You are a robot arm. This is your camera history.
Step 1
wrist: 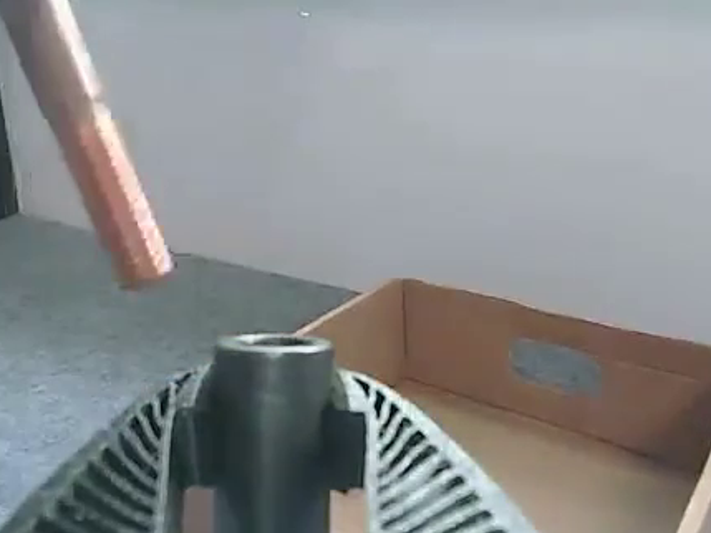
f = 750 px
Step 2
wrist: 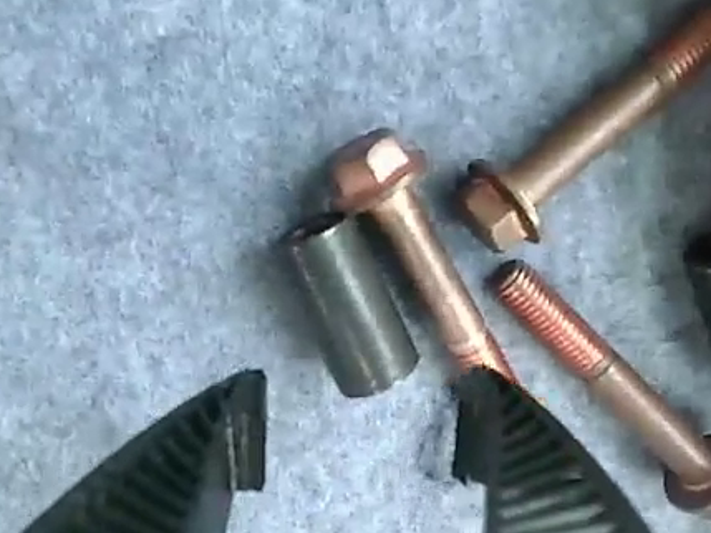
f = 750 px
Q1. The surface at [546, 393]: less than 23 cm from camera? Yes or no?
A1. Yes

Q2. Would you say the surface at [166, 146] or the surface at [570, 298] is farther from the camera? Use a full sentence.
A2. Between the surface at [166, 146] and the surface at [570, 298], the greater distance from the camera belongs to the surface at [570, 298].

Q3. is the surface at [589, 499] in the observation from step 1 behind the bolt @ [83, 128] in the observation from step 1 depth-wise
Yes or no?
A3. Yes

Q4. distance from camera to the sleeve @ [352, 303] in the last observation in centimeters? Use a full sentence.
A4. The distance between the lens and the sleeve @ [352, 303] in the last observation is 15.2 cm.

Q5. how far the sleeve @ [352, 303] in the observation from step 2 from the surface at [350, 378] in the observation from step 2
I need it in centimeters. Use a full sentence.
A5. From the sleeve @ [352, 303] in the observation from step 2 to the surface at [350, 378] in the observation from step 2 it is 1.7 cm.

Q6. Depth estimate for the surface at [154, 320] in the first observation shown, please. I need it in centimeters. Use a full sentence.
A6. In camera coordinates, the surface at [154, 320] in the first observation shown has a depth of 56.8 cm.

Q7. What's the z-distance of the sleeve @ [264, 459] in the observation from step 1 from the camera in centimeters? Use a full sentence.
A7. Relative to the camera, the sleeve @ [264, 459] in the observation from step 1 sits at a depth of 11.1 cm.

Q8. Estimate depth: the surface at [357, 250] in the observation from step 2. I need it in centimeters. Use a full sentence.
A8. Measured from the camera, the surface at [357, 250] in the observation from step 2 is 15.2 cm away.

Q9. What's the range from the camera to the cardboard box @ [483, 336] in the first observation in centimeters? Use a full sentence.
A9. The cardboard box @ [483, 336] in the first observation lies at roughly 43.0 cm from the camera.

